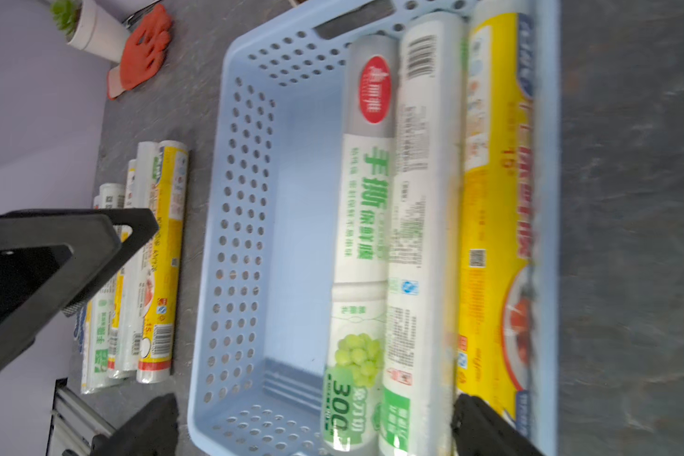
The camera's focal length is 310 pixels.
* **sideways offset of the light blue perforated plastic basket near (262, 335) from fingertips (centimetres):** left: 5.5
* **gripper approach distance the light blue perforated plastic basket (centimetres):** 19.3
